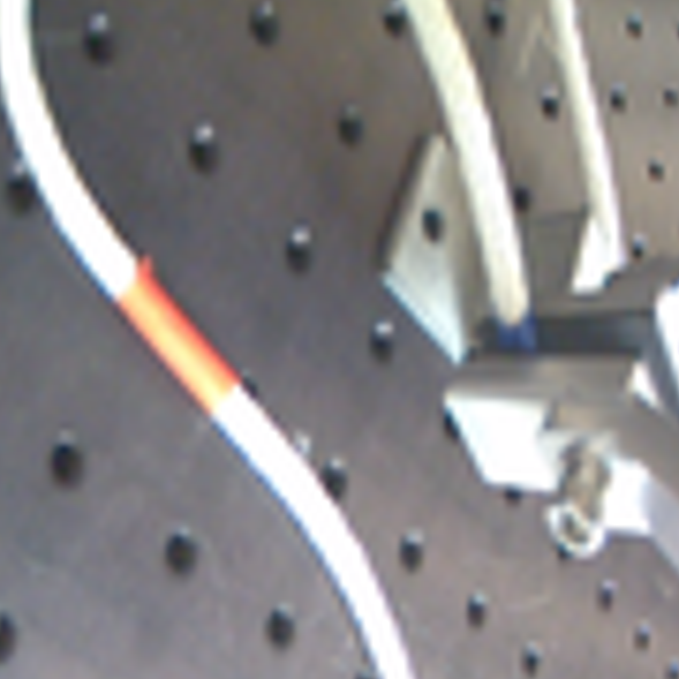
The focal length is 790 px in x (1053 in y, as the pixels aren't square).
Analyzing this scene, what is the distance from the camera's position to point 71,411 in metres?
0.126

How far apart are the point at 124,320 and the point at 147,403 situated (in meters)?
0.012

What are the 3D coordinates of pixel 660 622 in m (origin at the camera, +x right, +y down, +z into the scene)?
(0.102, 0.067, 0.233)

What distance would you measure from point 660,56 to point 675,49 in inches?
0.50

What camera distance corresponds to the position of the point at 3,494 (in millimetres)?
118

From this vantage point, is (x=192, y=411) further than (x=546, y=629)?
No

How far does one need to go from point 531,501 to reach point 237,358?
87 millimetres

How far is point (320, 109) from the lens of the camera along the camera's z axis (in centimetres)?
15.9

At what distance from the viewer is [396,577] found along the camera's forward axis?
0.546 feet

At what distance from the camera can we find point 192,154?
145 mm

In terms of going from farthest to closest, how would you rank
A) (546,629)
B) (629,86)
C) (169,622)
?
(629,86), (546,629), (169,622)

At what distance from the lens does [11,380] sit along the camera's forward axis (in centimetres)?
12.0

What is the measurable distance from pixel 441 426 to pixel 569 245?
42 millimetres

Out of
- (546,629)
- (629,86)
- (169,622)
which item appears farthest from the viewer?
(629,86)

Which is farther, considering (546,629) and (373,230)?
(546,629)

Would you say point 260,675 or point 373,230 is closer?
point 260,675

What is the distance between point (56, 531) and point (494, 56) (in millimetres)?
135

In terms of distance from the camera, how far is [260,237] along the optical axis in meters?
0.149

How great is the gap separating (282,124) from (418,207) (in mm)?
34

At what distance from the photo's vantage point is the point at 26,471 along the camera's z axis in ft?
0.396

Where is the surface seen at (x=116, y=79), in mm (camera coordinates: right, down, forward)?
(-39, -35, 133)

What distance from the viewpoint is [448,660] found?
0.574 ft

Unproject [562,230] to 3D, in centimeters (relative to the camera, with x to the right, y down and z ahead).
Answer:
(5.0, -1.9, 17.2)
